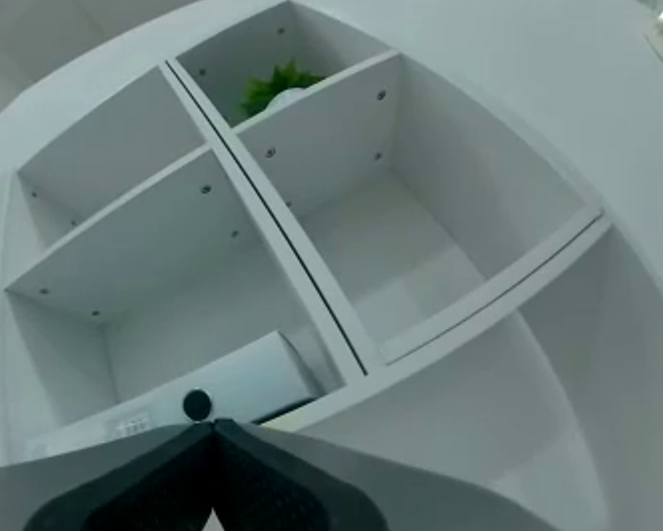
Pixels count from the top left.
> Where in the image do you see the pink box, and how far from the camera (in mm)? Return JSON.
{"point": null, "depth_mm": null}
> Can you tell me whether the spot at (64, 116) or the flat white box at pixel (222, 384) is closer to the camera? Return JSON.
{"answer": "flat white box at pixel (222, 384)"}
> the depth at the spot at (438, 426)? [mm] No need to be exact. Return JSON.
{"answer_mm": 430}
